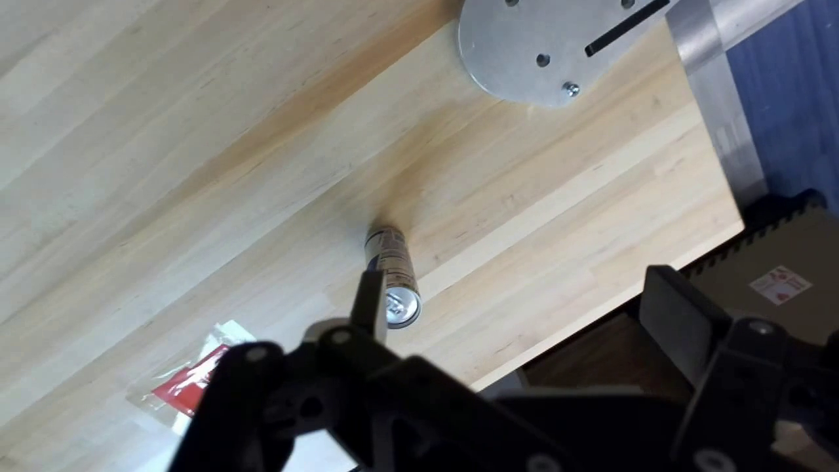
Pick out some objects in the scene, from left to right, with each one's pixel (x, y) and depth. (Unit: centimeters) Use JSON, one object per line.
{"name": "red plastic packet", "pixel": [172, 393], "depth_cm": 64.5}
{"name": "silver metal plate", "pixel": [524, 51], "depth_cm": 49.3}

